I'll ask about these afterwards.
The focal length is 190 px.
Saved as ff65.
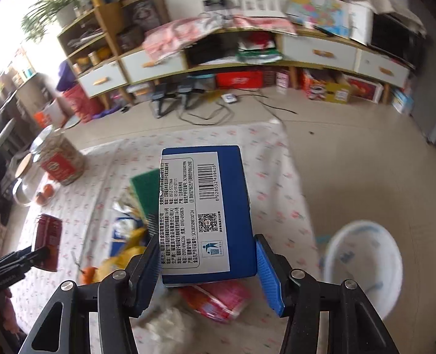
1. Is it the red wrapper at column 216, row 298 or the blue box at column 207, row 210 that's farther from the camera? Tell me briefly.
The red wrapper is deeper.
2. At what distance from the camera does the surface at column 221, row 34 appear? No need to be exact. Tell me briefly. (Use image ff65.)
The surface at column 221, row 34 sits about 872 mm away.
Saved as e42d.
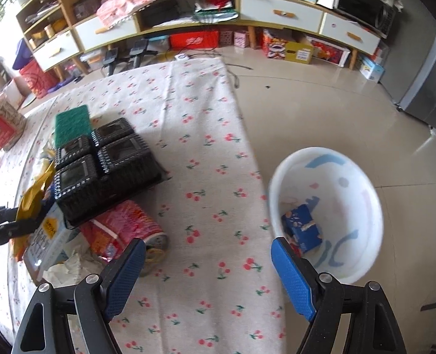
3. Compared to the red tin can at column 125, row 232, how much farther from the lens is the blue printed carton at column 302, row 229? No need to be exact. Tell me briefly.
Estimated 195 mm.
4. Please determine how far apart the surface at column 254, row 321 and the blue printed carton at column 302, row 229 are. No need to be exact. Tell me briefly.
It's about 241 mm.
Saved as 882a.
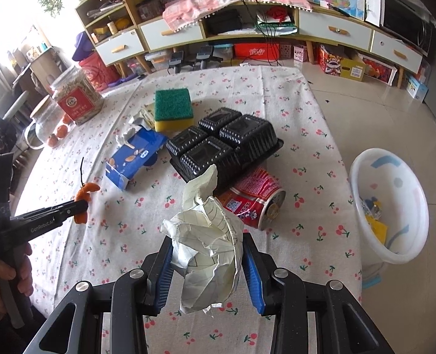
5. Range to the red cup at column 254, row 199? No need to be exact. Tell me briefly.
Maybe 171 mm.
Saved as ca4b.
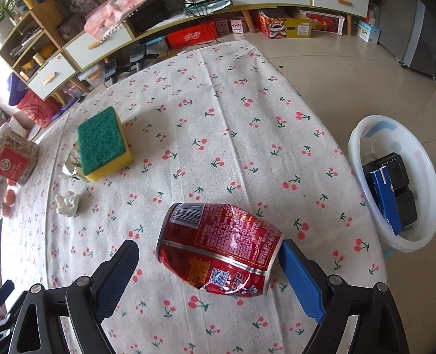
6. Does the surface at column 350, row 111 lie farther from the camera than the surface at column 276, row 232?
yes
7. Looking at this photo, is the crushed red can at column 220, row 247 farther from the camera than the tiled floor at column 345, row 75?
no
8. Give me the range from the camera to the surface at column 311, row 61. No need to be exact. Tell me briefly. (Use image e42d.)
929 mm or so.
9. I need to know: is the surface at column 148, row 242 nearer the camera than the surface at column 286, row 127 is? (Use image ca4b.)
yes
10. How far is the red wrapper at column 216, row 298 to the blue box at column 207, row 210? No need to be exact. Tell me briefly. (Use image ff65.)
145 mm or so.
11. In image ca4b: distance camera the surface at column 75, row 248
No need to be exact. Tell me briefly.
Somewhere near 175 mm.
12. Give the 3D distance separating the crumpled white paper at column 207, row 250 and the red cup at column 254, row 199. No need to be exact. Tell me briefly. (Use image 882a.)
Around 90 mm, point to point.
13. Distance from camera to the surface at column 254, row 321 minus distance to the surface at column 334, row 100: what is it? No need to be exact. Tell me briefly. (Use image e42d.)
-615 mm, approximately.
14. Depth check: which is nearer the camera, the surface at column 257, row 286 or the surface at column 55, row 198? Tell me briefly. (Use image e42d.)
The nearer one is the surface at column 55, row 198.
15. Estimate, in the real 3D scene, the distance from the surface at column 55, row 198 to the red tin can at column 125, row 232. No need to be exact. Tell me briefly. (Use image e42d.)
Close to 71 mm.
